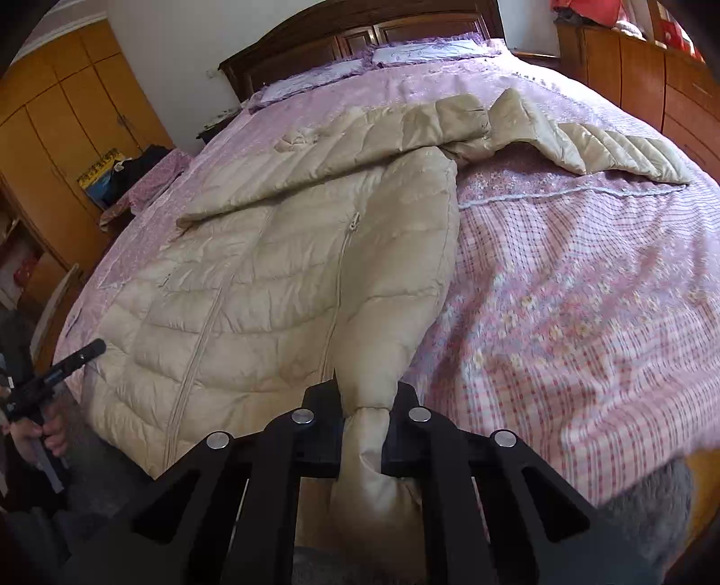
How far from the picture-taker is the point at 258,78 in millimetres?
1510

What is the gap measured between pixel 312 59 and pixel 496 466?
2168mm

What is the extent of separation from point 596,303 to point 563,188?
0.154 m

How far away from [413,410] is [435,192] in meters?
0.148

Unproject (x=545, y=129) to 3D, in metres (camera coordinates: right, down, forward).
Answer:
(0.220, -0.194, 0.229)

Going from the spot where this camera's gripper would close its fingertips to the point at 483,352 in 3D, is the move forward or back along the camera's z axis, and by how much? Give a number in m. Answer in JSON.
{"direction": "forward", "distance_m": 0.025}

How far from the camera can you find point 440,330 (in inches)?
7.01

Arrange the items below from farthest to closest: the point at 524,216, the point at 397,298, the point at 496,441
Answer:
the point at 524,216
the point at 397,298
the point at 496,441

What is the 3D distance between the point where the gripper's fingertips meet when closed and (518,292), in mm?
129

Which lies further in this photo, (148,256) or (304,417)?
(148,256)

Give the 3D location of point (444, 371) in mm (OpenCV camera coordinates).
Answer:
(52, 46, 157)

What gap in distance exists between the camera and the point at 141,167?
1.295 meters

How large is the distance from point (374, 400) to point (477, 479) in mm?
42

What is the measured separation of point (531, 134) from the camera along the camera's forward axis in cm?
21.9

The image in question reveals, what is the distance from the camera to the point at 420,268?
132 millimetres

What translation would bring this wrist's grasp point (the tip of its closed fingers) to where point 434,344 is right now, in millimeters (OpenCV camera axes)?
(48, -4, 43)

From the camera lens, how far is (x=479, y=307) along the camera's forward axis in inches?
7.11

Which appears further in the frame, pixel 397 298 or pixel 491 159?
pixel 491 159

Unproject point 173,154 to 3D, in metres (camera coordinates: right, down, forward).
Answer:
(-1.292, -0.986, 1.455)

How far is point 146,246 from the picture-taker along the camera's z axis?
55.6 cm

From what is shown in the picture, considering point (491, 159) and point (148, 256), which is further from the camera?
point (148, 256)

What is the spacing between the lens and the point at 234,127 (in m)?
1.163

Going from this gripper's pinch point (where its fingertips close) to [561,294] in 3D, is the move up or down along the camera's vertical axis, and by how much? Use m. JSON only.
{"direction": "up", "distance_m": 0.037}

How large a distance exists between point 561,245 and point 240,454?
0.251 meters

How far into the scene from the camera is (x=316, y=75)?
128.1cm

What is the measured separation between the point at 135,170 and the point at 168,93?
102.8cm

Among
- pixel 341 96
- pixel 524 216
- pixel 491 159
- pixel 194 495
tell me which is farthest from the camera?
pixel 341 96
